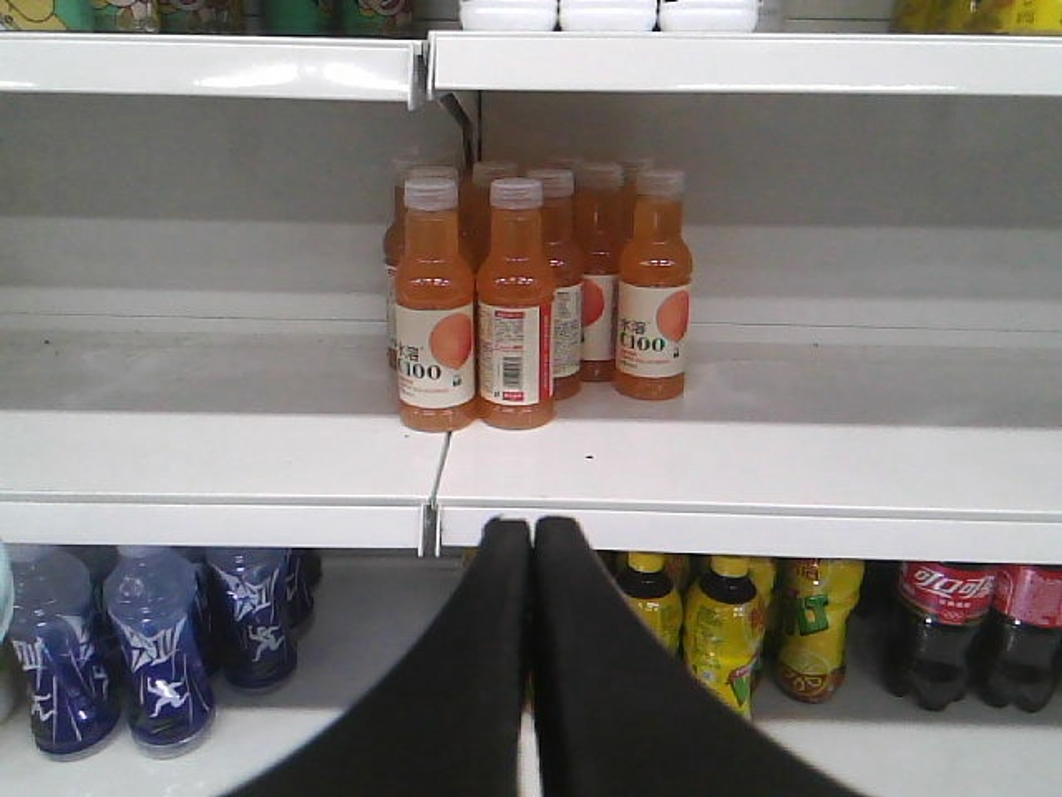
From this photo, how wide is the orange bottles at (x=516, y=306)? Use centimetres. Approx. 5.7 centimetres
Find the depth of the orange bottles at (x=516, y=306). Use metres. Approx. 0.632 metres
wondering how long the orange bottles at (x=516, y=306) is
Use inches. Approx. 7.9 inches
